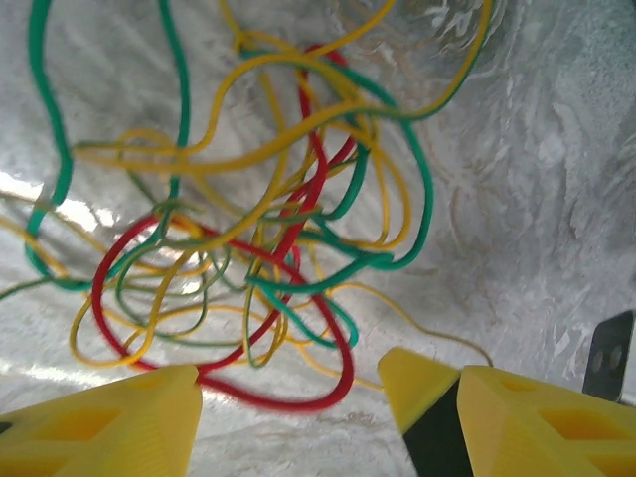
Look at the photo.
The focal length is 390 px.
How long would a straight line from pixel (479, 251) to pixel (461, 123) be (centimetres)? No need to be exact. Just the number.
8
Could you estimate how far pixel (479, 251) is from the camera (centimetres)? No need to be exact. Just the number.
22
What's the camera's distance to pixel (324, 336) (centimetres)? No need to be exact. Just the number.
20
